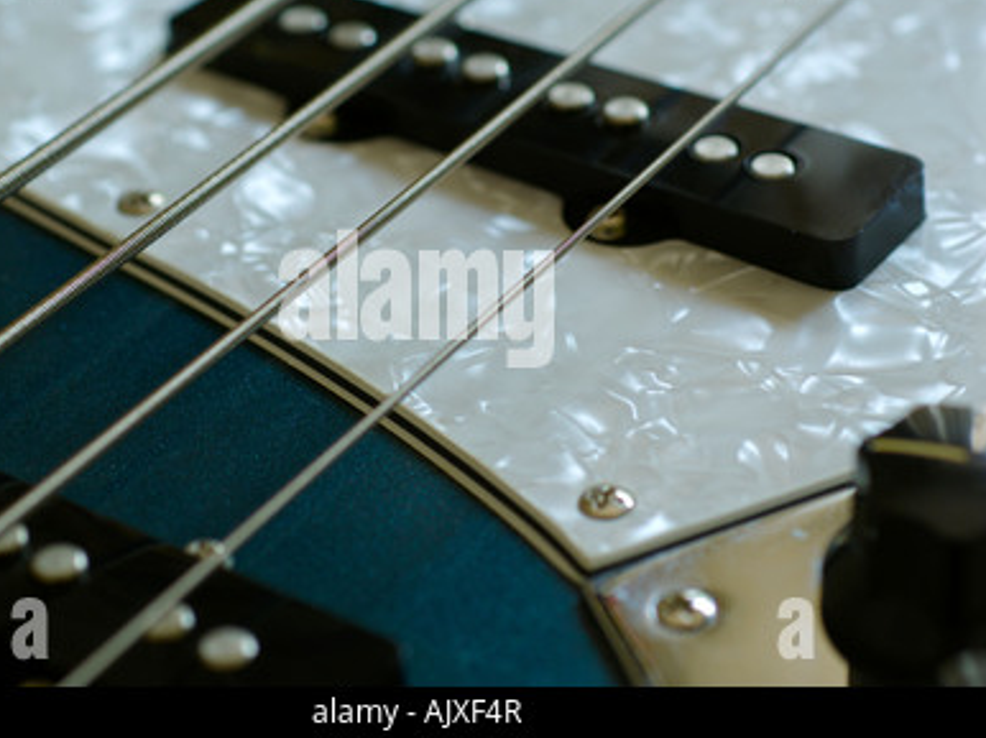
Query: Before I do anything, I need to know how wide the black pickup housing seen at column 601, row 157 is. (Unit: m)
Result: 0.017 m.
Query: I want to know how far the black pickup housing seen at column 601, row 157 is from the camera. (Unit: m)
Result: 0.294 m.
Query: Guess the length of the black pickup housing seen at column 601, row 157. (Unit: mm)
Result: 86 mm.
